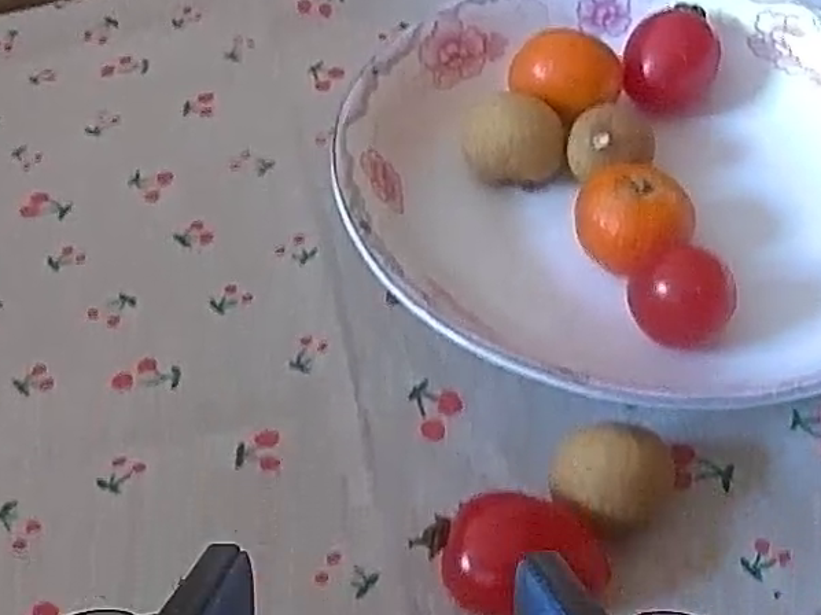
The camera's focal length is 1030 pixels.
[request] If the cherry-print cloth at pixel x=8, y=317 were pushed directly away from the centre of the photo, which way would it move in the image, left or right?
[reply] Left
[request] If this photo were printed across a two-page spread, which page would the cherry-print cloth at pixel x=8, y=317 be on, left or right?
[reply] Left
